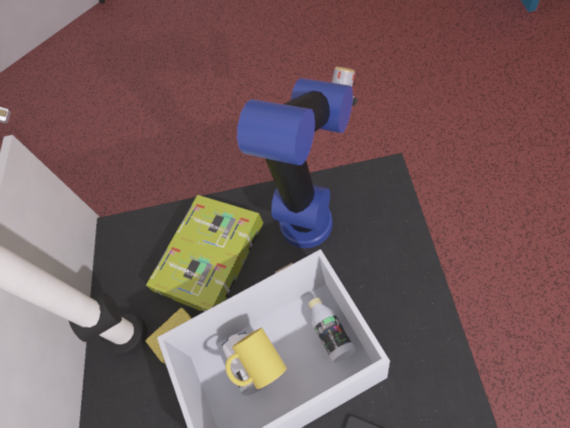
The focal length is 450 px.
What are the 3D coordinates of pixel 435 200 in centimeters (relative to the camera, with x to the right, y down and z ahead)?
(73.5, -6.7, 220.3)

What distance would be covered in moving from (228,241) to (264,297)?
0.692ft

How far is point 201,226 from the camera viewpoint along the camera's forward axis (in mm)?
1171

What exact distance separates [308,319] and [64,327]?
0.566 m

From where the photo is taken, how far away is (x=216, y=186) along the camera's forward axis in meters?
2.461

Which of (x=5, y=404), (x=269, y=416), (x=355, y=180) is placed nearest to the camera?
(x=5, y=404)

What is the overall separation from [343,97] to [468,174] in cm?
152.8

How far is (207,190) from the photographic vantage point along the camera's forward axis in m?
2.460

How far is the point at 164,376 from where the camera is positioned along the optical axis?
1.049 metres

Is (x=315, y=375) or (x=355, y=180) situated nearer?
(x=315, y=375)

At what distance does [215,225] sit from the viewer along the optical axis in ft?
3.826

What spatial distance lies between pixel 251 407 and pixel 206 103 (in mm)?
2151

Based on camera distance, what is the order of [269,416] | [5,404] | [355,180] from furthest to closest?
[355,180], [269,416], [5,404]

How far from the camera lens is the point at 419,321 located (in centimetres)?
101.5

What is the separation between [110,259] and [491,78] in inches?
88.48

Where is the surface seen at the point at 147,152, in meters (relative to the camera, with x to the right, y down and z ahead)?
(-0.811, -0.359, 2.666)

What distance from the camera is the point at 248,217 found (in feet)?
3.809

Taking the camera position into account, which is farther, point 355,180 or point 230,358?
point 355,180

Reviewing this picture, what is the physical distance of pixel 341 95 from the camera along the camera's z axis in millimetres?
934

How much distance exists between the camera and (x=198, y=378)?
1.024 m

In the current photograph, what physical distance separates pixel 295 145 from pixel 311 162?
1671 mm

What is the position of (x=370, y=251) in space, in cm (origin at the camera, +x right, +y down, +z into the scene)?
(21.2, 9.1, 111.8)
